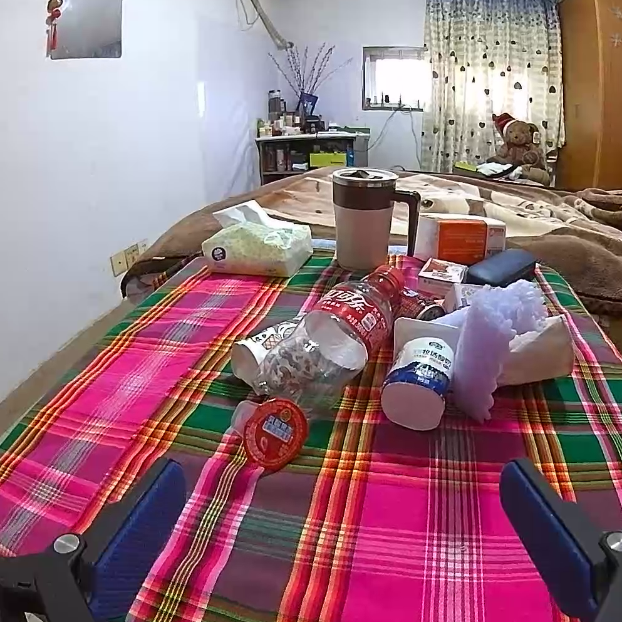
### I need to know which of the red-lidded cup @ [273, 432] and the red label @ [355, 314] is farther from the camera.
the red label

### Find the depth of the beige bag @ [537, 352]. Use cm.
27.1 cm

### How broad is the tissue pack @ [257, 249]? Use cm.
14.3 cm

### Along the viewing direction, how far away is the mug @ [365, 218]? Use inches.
18.9 in

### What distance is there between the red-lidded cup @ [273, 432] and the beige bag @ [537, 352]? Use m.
0.202 m

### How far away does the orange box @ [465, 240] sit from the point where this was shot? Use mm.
512 mm

